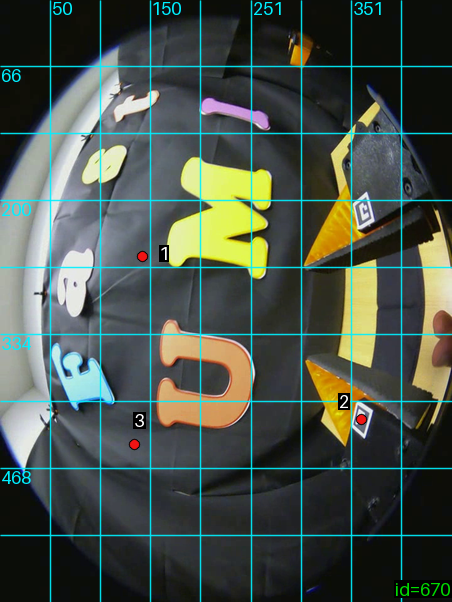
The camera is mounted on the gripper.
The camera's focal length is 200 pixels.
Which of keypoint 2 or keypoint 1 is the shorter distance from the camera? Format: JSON {"result": "keypoint 2"}
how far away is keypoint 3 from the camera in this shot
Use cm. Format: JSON {"result_cm": 48.6}
